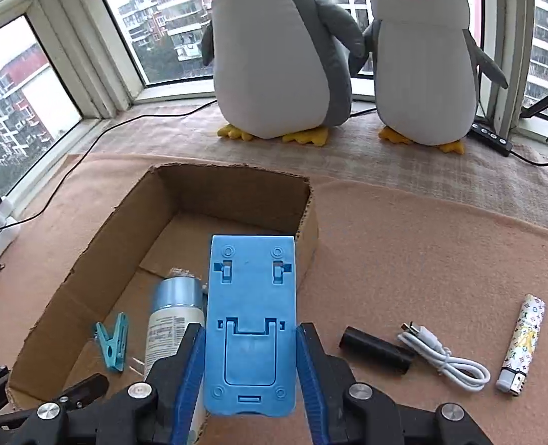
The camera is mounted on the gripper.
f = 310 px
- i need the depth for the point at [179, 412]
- 2.6 inches
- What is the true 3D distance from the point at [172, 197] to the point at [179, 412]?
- 10.6 inches
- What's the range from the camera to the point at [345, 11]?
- 11.1 inches
